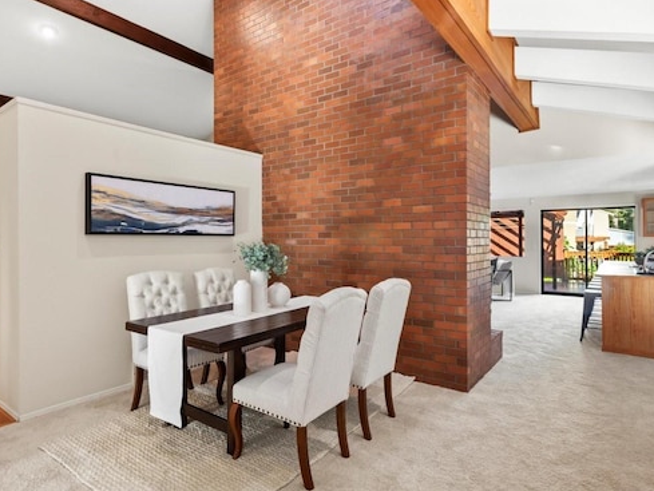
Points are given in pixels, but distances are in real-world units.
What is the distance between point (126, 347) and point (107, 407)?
19.7 inches

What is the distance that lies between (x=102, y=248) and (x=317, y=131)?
2.23 metres

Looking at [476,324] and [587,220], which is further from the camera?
[587,220]

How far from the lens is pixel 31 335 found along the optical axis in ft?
9.22

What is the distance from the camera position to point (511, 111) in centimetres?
418

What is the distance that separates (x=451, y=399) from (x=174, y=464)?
2.00 metres

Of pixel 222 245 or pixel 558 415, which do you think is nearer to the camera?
pixel 558 415

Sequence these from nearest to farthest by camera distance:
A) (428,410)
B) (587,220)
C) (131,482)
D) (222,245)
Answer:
1. (131,482)
2. (428,410)
3. (222,245)
4. (587,220)

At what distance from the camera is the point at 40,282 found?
2.85 metres

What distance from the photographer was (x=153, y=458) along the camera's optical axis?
228 centimetres

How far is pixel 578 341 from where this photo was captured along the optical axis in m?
4.93

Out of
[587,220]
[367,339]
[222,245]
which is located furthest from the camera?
[587,220]

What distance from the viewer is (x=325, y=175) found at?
4.11 metres

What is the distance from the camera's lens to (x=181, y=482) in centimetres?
206

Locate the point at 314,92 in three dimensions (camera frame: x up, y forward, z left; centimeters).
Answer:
(154, 418, 12)

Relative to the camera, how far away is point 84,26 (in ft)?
16.5

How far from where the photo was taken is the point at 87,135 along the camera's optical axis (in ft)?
10.1

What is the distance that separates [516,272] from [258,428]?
8.40 metres

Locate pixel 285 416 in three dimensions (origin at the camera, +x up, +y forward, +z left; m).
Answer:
(-0.84, 2.06, 0.20)

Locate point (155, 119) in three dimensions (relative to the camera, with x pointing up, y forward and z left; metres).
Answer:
(2.17, 7.11, 2.94)

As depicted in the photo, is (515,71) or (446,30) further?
(515,71)

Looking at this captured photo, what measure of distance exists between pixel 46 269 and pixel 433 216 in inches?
115

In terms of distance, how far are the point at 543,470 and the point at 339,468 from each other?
107 cm
